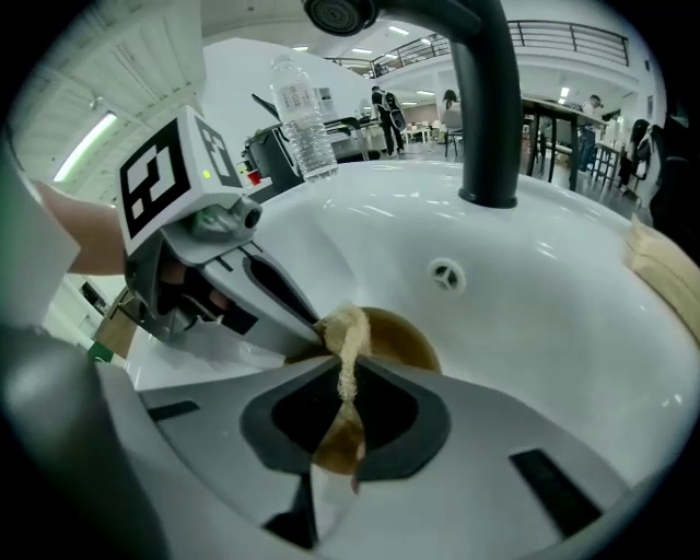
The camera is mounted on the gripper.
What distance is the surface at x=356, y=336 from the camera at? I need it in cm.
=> 11 cm.
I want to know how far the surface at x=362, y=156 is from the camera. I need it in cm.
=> 82 cm.
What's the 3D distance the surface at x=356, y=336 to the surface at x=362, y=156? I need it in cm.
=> 101 cm.
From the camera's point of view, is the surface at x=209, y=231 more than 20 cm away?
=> No.
